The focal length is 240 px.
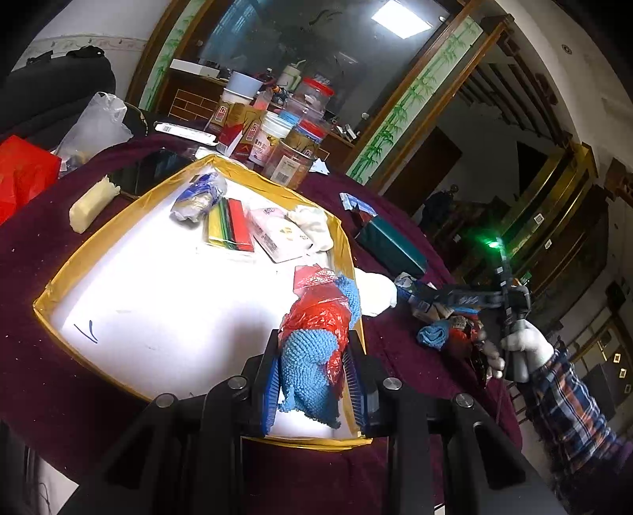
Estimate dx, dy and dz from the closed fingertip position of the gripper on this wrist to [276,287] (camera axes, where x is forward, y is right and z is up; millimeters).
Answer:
(117, -36, 20)

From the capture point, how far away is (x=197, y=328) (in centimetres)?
16.8

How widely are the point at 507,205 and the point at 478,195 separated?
2.341 ft

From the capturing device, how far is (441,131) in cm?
387.3

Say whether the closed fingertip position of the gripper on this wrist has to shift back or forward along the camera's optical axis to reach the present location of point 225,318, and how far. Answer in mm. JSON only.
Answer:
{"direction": "forward", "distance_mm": 58}

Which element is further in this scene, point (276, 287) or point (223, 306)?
point (276, 287)

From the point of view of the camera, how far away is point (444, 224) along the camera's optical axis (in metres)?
3.131

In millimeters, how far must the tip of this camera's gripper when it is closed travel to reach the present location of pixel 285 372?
38

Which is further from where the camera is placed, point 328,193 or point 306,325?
point 328,193

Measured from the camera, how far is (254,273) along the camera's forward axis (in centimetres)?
24.2

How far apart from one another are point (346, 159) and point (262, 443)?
142.0 centimetres

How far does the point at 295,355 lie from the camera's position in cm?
9.7

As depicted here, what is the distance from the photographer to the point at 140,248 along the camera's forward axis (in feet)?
0.593

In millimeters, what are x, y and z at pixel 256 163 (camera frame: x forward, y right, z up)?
(472, -120, 236)

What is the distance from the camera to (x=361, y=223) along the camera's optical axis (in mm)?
514

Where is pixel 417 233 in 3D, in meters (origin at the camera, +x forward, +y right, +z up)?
(0.848, 0.395, 0.152)

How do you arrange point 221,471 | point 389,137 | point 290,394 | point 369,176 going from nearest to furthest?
1. point 221,471
2. point 290,394
3. point 389,137
4. point 369,176

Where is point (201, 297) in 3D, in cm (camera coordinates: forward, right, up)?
(18.8, -9.3, -2.0)

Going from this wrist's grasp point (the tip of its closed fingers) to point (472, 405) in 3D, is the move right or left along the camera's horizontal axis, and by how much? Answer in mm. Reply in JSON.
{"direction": "right", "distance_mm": 53}

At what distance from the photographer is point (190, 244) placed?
0.718 ft

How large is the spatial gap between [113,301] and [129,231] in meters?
0.077

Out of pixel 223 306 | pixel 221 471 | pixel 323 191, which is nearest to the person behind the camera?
pixel 221 471

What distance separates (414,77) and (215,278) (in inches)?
58.76

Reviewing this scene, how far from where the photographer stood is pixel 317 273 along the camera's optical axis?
141 mm

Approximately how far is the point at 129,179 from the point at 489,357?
20.95 inches

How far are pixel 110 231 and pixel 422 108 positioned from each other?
1682 mm

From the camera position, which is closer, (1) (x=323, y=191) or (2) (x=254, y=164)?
(2) (x=254, y=164)
